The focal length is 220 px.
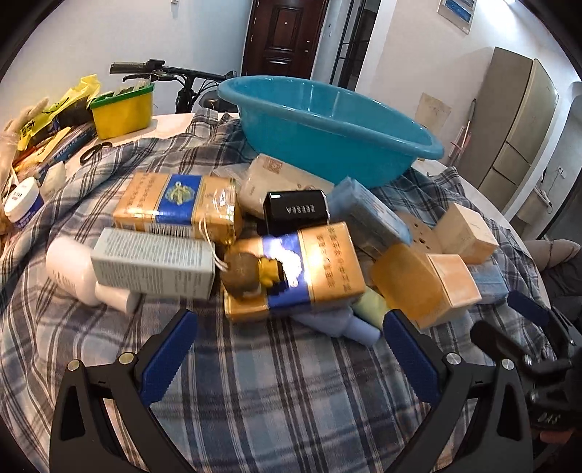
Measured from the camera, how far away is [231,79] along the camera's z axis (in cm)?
27.0

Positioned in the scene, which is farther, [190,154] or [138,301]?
[190,154]

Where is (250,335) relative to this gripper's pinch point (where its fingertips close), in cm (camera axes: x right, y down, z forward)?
(-2.6, 2.4, 0.6)

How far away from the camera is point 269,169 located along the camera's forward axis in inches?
7.38

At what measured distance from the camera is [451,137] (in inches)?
54.04

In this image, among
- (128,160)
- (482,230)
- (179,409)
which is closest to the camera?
(179,409)

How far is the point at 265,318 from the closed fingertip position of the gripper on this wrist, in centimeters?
2.7

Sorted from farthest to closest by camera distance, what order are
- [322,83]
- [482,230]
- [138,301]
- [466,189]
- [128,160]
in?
[466,189], [322,83], [128,160], [482,230], [138,301]

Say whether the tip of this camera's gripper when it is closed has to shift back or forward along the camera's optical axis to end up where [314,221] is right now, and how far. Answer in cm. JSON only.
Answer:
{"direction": "forward", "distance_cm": 2.2}

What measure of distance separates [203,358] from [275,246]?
0.086 m

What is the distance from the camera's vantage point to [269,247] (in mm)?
144

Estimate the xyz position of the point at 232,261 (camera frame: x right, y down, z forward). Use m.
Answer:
(-0.032, 0.008, 0.121)

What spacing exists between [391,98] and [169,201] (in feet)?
5.528

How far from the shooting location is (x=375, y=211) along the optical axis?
0.160 metres

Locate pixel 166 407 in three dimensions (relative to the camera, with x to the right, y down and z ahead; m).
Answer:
(-0.072, 0.093, 0.089)

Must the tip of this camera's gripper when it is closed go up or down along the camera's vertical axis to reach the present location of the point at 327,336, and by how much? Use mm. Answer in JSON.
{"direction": "down", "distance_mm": 29}

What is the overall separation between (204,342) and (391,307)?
0.137 metres

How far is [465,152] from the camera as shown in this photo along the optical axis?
1300 millimetres

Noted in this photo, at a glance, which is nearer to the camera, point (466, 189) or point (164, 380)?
point (164, 380)

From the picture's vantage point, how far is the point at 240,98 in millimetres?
187

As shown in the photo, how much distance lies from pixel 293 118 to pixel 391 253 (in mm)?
141

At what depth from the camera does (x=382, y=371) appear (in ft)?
0.435

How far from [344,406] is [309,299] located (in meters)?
0.077

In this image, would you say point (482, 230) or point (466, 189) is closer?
point (482, 230)

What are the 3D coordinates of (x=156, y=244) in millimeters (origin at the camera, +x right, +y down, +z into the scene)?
(-82, -1, 119)

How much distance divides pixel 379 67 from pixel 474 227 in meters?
1.502

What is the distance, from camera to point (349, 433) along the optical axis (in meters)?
0.101
